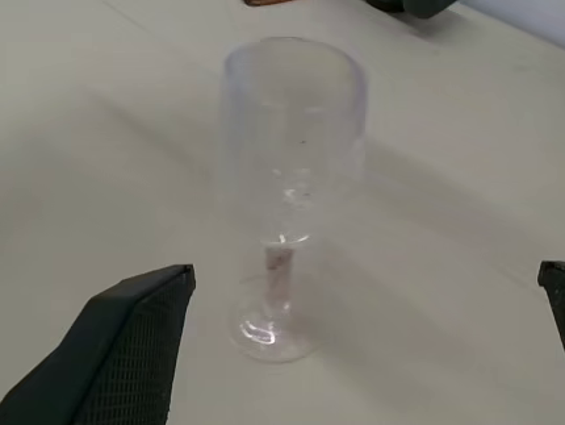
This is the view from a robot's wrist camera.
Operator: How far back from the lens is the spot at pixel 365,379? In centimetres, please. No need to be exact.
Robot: 30cm
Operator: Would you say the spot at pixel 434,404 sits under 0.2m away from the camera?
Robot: No
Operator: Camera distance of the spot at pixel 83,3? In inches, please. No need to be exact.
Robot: 24in
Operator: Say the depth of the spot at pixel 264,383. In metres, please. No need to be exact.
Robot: 0.29m
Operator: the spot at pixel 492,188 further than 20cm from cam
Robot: Yes
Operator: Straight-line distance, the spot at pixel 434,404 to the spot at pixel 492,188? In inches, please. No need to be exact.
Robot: 8in
